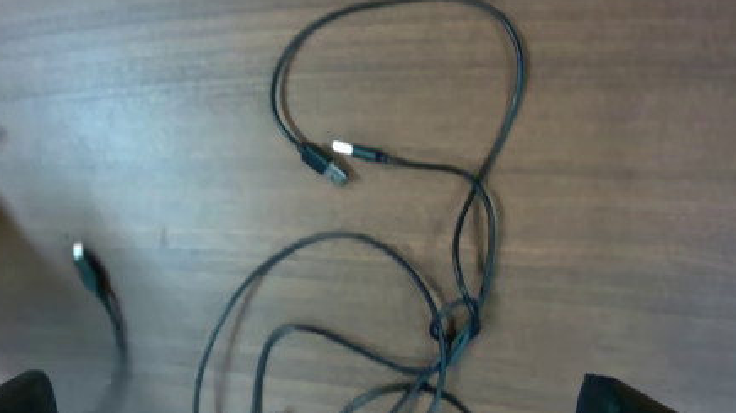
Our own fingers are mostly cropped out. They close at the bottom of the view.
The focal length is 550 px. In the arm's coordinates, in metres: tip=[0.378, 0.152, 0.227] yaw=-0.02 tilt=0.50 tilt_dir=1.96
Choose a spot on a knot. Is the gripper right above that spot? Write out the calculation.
Knot: at (458, 326)
Where the gripper would land: (407, 271)
Error right in the picture ≈ 0.029 m
Error up in the picture ≈ -0.031 m
Picture right, in the arm's axes = (cos(yaw), sin(yaw)) = (cos(-0.02), sin(-0.02)) = (1.000, -0.020)
Picture up, in the arm's axes = (-sin(yaw), cos(yaw)) = (0.020, 1.000)
Move = error right × picture right + error up × picture up = 0.029 × (1.000, -0.020) + (-0.031) × (0.020, 1.000) = (0.028, -0.032) m
Goal = tip + move = (0.378, 0.152) + (0.028, -0.032) = (0.406, 0.120) m
Length of the move = √(0.028² + (-0.032)²) = 0.043 m
Lined up (within 0.02 m)? 0.043 ≥ 0.02, so no
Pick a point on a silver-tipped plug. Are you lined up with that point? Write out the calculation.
Silver-tipped plug: at (326, 164)
Where the gripper would land: (407, 271)
Error right in the picture ≈ -0.048 m
Error up in the picture ≈ 0.064 m
Picture right, in the arm's axes = (cos(yaw), sin(yaw)) = (cos(-0.02), sin(-0.02)) = (1.000, -0.020)
Picture up, in the arm's axes = (-sin(yaw), cos(yaw)) = (0.020, 1.000)
Move = error right × picture right + error up × picture up = -0.048 × (1.000, -0.020) + 0.064 × (0.020, 1.000) = (-0.047, 0.065) m
Goal = tip + move = (0.378, 0.152) + (-0.047, 0.065) = (0.331, 0.217) m
Length of the move = √((-0.047)² + 0.065²) = 0.080 m
Lined up (within 0.02 m)? 0.080 ≥ 0.02, so no
